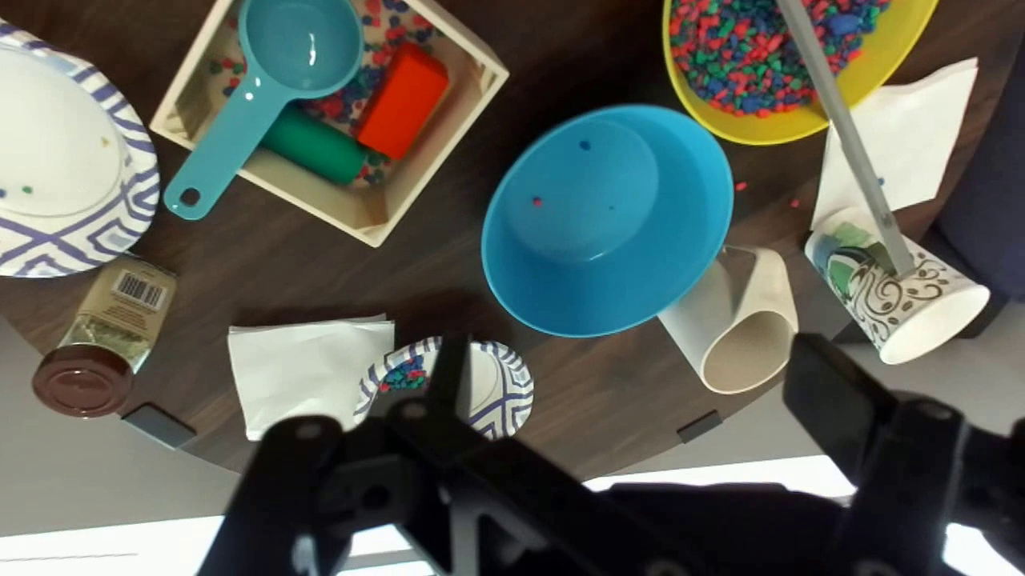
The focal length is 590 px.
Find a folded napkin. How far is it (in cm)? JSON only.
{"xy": [307, 365], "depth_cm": 46.3}
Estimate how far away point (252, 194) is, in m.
0.387
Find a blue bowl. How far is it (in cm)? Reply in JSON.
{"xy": [608, 215], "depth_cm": 45.6}
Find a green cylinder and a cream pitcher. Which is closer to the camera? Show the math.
Green cylinder: at (317, 143), depth: about 34.8 cm
Cream pitcher: at (697, 312), depth: about 46.1 cm
Depths: 34.8 < 46.1
Closer: green cylinder
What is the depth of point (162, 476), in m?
0.846
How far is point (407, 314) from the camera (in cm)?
47.6
